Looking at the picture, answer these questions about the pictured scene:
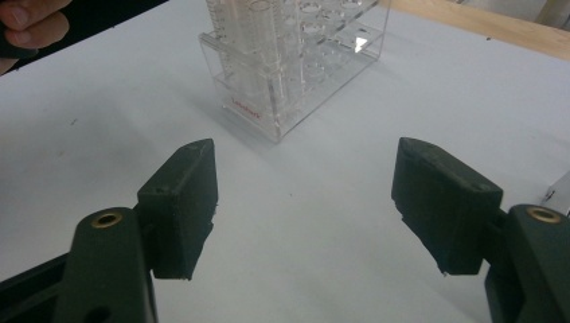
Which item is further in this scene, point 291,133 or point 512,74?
point 512,74

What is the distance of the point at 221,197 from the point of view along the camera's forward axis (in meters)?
0.222

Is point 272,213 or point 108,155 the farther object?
point 108,155

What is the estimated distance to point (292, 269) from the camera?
0.186m

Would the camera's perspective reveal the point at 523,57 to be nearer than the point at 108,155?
No

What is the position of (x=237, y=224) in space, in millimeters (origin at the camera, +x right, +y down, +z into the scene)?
(-34, 45, 208)

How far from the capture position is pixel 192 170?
3.20 inches

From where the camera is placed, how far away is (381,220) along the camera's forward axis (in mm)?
201

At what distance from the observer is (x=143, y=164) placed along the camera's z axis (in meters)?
0.248

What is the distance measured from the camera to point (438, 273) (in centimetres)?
17.7

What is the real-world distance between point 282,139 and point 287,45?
0.252 ft

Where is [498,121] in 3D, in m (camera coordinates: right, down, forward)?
(0.180, -0.033, 0.245)

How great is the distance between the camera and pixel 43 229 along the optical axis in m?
0.217

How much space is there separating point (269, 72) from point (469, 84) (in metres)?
0.201

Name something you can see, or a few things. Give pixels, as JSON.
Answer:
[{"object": "clear rack", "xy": [289, 74]}]

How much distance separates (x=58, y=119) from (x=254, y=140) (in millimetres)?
206

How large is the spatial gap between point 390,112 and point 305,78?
83 millimetres

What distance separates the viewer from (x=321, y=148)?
243 mm
